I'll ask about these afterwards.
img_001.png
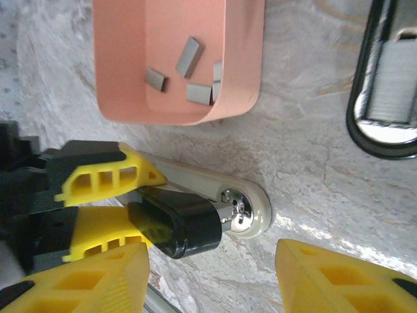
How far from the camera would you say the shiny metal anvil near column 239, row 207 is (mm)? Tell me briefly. About 158mm from the camera.
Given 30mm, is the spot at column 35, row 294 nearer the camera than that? no
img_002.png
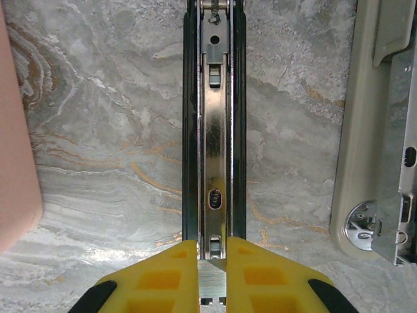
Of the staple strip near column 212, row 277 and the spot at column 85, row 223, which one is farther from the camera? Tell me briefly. Farther: the spot at column 85, row 223
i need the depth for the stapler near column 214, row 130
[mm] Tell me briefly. It's 113mm away.
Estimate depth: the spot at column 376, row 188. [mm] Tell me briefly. Depth: 131mm.
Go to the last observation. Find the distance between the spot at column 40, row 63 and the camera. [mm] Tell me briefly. The depth is 139mm.
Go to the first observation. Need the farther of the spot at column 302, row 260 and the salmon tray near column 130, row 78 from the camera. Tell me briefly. Looks like the salmon tray near column 130, row 78.
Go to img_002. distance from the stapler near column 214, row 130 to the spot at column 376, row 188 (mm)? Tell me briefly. The distance is about 91mm.
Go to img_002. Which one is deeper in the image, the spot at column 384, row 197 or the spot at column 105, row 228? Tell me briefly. The spot at column 105, row 228, it's more distant.
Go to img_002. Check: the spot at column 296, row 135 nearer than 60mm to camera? no
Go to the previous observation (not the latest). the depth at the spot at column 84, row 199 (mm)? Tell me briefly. I'd estimate 131mm.
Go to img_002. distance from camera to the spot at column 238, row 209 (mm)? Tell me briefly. Depth: 115mm.
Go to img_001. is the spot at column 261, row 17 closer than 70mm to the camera no
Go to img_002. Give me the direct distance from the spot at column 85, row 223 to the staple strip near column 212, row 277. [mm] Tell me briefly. About 86mm apart.
